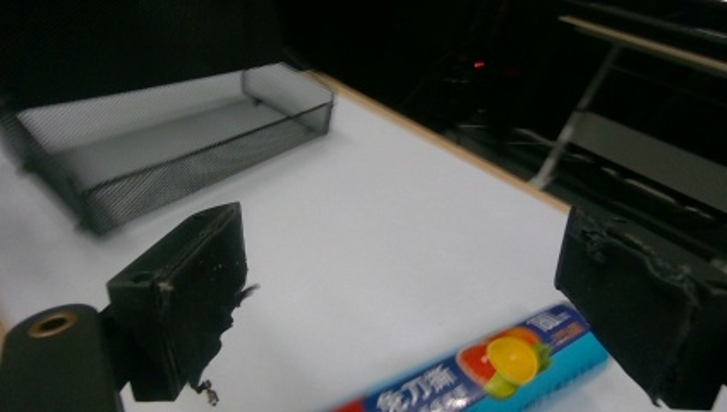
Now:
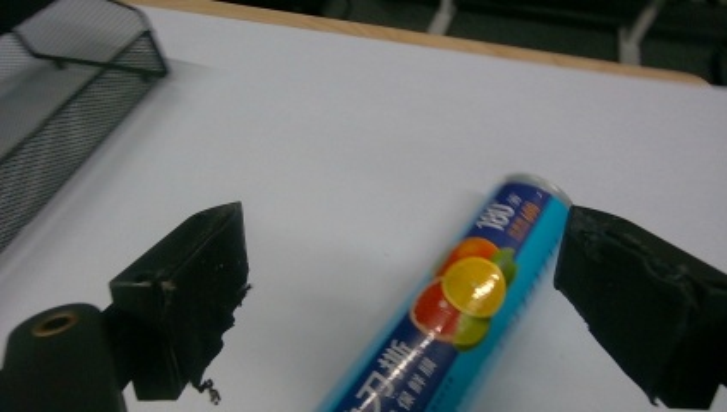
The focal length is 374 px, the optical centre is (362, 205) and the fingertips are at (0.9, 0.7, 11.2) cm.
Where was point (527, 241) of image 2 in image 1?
[564, 348]
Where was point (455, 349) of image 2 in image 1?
[484, 393]
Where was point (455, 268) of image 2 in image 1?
[501, 341]
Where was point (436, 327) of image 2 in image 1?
[473, 371]
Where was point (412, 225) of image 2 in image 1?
[469, 310]
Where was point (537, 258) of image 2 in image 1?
[569, 367]
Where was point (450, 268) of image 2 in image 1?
[496, 340]
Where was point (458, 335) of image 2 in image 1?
[489, 386]
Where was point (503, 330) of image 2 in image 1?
[527, 404]
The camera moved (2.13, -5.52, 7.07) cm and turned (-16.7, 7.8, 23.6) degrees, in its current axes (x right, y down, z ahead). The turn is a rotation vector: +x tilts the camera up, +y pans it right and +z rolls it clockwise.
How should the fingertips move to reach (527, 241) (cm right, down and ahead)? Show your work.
In image 1: (564, 348)
Lens distortion: small
With the camera's turn undone = (564, 348) rotated by (16.7, -7.8, -23.6) degrees = (513, 158)
Parallax in y = 158 - 241 = -83 px
Pixels from centre = 158 - 205 = -47 px
Depth = (focal length * move down - pixels from centre * move ahead) / parallax = (374 * (-5.52) - (-47) * 7.07) / (-83) = (-2064.48 - (-332.29)) / (-83) = -1732.19 / (-83) = 20.9 cm
Right of the camera = (x - centre x) * depth / focal length = (527 - 362) * 20.9 / 374 = 9.2 cm
Down from the camera = (y - centre y) * depth / focal length = (241 - 205) * 20.9 / 374 = 2.0 cm
Offset = (right, down, depth) - fingertips = (9.2, 2.0, 20.9) - (0.9, 0.7, 11.2) = (8.3, 1.3, 9.7) cm
If I closed now, would that point be between the fingertips? no
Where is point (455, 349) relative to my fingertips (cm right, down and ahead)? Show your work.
In image 1: (484, 393)
Lens distortion: small
With the camera's turn undone = (484, 393) rotated by (16.7, -7.8, -23.6) degrees = (460, 223)
Parallax in y = 223 - 349 = -126 px
Pixels from centre = 223 - 205 = 18 px
Depth = (focal length * move down - pixels from centre * move ahead) / parallax = (374 * (-5.52) - 18 * 7.07) / (-126) = (-2064.48 - 127.26) / (-126) = -2191.74 / (-126) = 17.4 cm
Right of the camera = (x - centre x) * depth / focal length = (455 - 362) * 17.4 / 374 = 4.3 cm
Down from the camera = (y - centre y) * depth / focal length = (349 - 205) * 17.4 / 374 = 6.7 cm
Offset = (right, down, depth) - fingertips = (4.3, 6.7, 17.4) - (0.9, 0.7, 11.2) = (3.4, 6.0, 6.2) cm
If I closed now, would that point be between the fingertips? no
